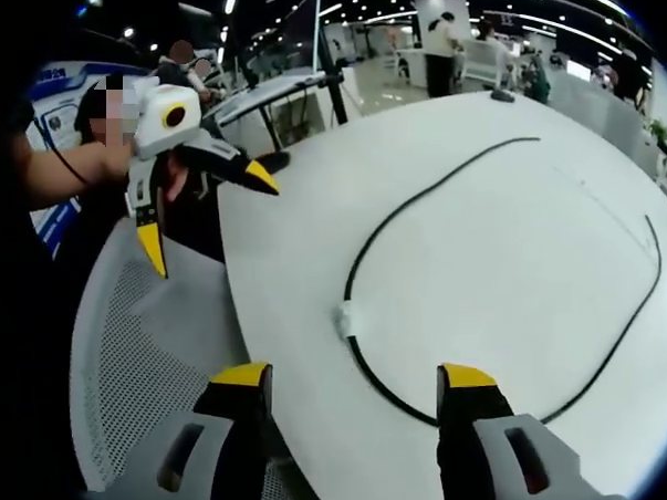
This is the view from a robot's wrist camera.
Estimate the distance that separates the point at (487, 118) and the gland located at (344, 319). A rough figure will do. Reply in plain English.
A string stretched from the point at (487, 118) to the gland located at (344, 319) would measure 61 cm.
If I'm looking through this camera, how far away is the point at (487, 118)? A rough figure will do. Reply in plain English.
The estimated depth of the point at (487, 118) from the camera is 44 cm.
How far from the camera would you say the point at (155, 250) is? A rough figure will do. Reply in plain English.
The point at (155, 250) has a depth from the camera of 16 cm.
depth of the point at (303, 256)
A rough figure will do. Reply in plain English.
In camera coordinates, the point at (303, 256) has a depth of 28 cm.
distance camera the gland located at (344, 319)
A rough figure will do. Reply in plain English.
Relative to the camera, the gland located at (344, 319) sits at a depth of 20 cm.
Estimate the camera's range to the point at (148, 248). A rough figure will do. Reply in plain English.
In this image, the depth of the point at (148, 248) is roughly 15 cm.
